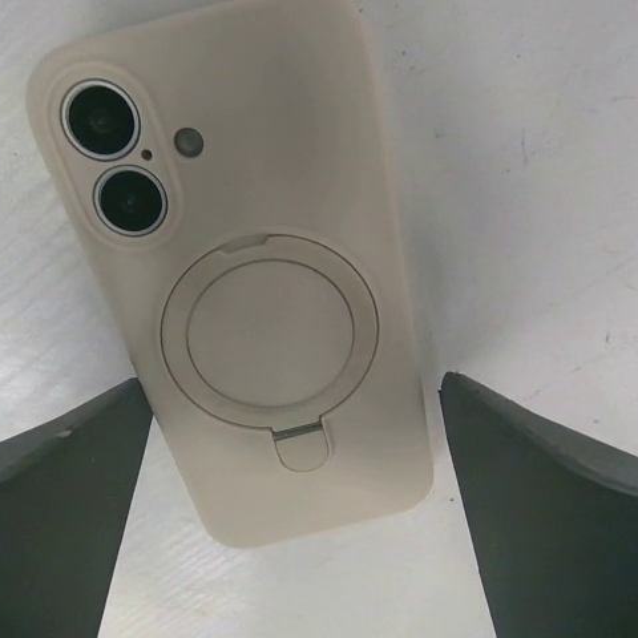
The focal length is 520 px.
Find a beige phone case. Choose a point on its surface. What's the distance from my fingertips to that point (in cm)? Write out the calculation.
Where the fingertips would meet: pixel (294, 387), depth ≈ 14.9 cm
Beige phone case: pixel (258, 279), depth ≈ 12.3 cm
Ahead = object depth - fingertip depth = 12.3 - 14.9 = -2.6 cm
Right of the fingertips ≈ -0.8 cm
Down from the fingertips ≈ -2.9 cm
Total distance = √(ahead² + right² + down²) = √((-2.6)² + (-0.8)² + (-2.9)²) = 4.0 cm
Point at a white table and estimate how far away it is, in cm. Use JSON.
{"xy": [564, 160], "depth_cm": 13.2}
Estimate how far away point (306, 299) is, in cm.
12.6
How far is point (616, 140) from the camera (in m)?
0.13
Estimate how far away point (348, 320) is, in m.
0.13
